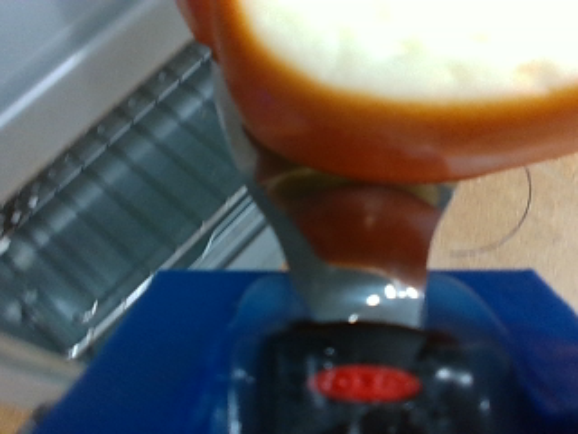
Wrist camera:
What is the true 3D distance from point (262, 230) to point (47, 29)? Answer: 18.0 cm
Which one's further back, point (47, 29) or point (262, 230)? Answer: Probably point (262, 230).
Quick one: depth of point (69, 252)? Answer: It's 28.4 cm away.
When you look at this picture and think about how far things are from the camera, which would you say is nearer, point (121, 66) or point (89, 185)? Answer: Point (121, 66) is closer to the camera.
What's the z-distance of point (123, 301) from the camera? Answer: 27.2 cm from the camera.
